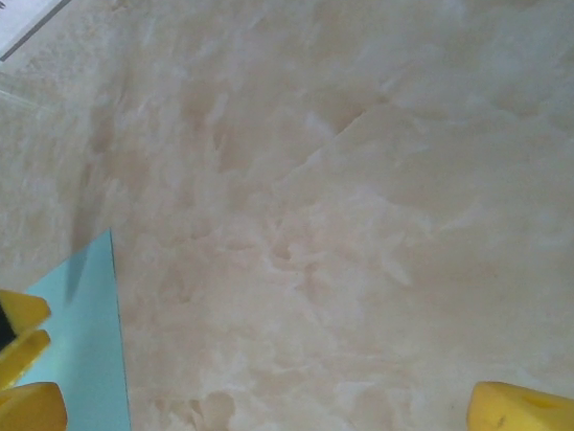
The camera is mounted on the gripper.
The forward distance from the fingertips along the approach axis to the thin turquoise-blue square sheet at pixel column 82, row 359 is 213 millimeters.
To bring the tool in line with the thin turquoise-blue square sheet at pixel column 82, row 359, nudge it left.
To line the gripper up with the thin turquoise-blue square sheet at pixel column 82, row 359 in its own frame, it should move 160 millimeters left and 172 millimeters down.
